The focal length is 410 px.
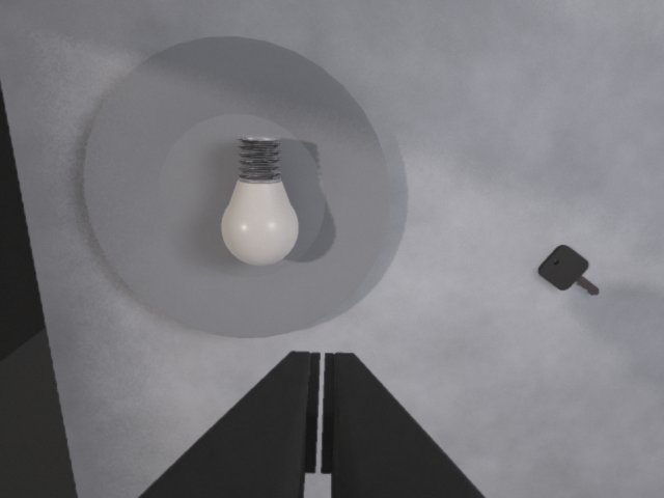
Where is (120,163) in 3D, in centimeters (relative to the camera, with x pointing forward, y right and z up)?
(25.8, -13.3, 5.4)

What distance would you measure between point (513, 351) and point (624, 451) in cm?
14.7

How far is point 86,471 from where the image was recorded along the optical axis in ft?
1.16

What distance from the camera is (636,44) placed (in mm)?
250

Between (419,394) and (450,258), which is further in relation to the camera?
(419,394)

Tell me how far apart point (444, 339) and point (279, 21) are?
0.807ft

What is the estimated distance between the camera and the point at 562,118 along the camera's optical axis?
0.26 m

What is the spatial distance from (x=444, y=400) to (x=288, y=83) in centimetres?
26.5

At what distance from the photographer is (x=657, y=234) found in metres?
0.29

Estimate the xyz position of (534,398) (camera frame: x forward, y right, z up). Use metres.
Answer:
(0.332, 0.164, -0.121)

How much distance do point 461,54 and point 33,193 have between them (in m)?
0.29

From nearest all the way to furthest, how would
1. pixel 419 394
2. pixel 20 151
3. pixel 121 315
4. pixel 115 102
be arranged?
pixel 115 102
pixel 20 151
pixel 121 315
pixel 419 394

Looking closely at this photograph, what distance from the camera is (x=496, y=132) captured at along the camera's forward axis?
0.27 meters

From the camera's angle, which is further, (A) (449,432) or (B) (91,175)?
(A) (449,432)

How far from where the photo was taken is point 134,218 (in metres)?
0.27

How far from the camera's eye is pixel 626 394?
1.086 ft

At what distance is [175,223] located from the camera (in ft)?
0.92
